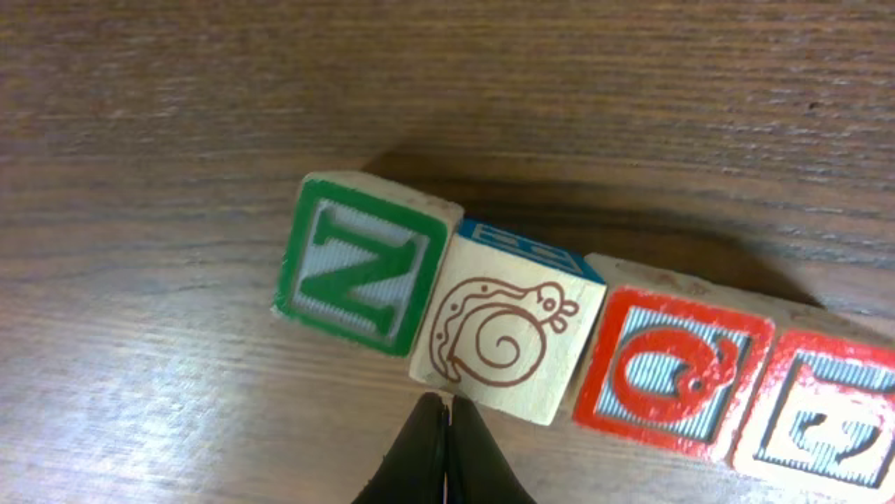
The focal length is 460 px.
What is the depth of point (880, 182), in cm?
10.1
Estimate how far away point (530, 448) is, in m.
0.122
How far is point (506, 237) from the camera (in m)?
0.101
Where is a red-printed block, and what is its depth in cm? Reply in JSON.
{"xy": [681, 349], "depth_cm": 8.4}
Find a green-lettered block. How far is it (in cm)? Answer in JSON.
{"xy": [374, 228], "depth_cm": 8.6}
